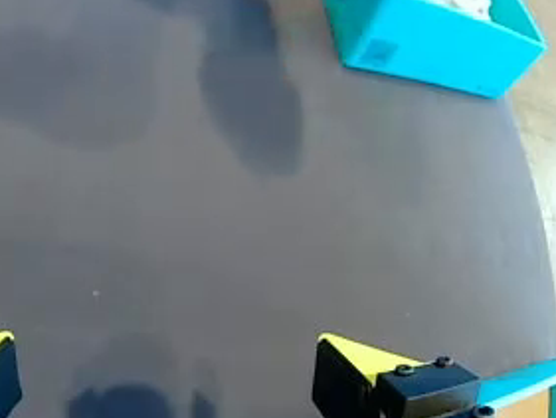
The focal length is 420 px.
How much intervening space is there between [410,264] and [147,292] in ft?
0.932

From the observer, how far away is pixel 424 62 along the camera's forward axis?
0.525 meters

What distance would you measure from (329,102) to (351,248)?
0.181 metres

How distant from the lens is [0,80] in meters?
0.382

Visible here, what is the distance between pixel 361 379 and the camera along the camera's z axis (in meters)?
0.091

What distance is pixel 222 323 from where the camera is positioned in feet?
1.213

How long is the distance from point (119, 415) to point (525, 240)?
21.91 inches

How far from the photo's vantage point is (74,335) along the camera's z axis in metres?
0.323

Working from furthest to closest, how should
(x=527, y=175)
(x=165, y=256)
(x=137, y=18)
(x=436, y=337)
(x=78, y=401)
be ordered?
(x=527, y=175) → (x=137, y=18) → (x=436, y=337) → (x=165, y=256) → (x=78, y=401)

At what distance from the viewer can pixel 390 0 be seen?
42.1 cm

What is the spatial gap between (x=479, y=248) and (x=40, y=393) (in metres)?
0.516

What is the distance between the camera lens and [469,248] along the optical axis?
48.9 centimetres

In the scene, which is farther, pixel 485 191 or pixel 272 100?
pixel 485 191

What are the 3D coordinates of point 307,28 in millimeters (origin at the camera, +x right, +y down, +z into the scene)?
(51, -245, 541)

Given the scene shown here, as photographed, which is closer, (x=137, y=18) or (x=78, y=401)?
(x=78, y=401)

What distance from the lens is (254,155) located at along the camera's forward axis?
0.441 m

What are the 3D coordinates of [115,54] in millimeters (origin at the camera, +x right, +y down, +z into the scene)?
(-184, -183, 438)

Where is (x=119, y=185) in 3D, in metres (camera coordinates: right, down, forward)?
(-0.153, -0.023, 0.384)

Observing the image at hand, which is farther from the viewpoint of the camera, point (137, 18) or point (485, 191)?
point (485, 191)

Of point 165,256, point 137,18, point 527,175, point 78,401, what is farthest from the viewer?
point 527,175

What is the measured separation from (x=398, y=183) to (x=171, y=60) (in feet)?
1.003

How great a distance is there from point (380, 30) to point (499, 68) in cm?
22.2

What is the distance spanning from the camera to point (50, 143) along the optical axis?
1.234ft
